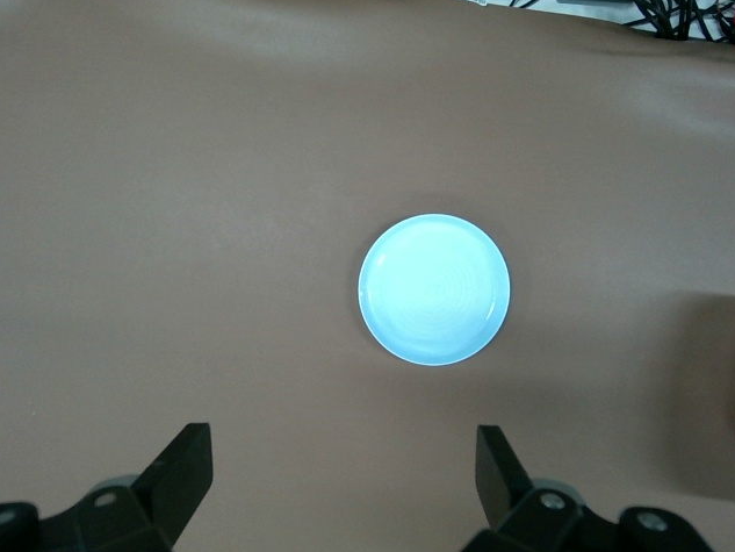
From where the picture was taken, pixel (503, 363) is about 567mm away.
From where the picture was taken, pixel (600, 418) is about 563mm away.
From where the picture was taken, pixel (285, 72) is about 574mm away.
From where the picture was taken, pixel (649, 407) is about 562mm away.
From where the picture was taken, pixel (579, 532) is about 96mm away.
